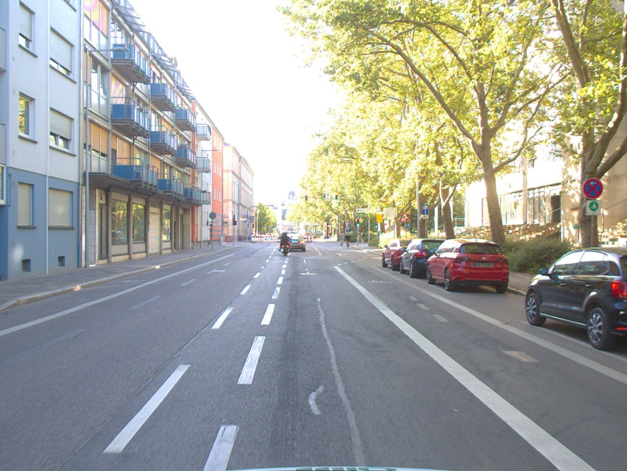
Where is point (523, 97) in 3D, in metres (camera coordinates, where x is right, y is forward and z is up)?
(11.09, 33.38, 6.92)

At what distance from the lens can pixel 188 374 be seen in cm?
693

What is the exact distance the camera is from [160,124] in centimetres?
4217

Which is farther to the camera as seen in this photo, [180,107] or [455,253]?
[180,107]

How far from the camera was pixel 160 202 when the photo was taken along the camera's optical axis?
41.6m

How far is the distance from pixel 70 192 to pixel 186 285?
27.2 feet

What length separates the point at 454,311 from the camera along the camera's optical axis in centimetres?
1353

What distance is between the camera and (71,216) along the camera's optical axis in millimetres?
25147

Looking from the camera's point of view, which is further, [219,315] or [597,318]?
[219,315]

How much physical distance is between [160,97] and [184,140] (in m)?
13.3

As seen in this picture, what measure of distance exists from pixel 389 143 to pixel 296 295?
36124mm

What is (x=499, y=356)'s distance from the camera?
8342 mm

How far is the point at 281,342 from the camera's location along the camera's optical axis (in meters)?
9.07

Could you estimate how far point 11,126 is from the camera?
1964cm

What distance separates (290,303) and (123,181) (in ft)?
57.0

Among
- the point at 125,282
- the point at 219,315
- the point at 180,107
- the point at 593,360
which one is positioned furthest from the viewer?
the point at 180,107

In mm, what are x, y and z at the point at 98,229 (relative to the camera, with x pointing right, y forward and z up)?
(-9604, 28299, 278)

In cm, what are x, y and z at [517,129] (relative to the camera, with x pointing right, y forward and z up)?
(1079, 3340, 534)

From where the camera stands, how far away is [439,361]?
7905 mm

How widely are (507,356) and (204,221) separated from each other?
181 feet

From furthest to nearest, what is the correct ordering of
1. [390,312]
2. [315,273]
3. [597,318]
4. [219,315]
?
[315,273], [390,312], [219,315], [597,318]

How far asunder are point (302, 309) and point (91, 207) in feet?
58.1

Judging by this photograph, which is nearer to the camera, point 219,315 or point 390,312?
point 219,315
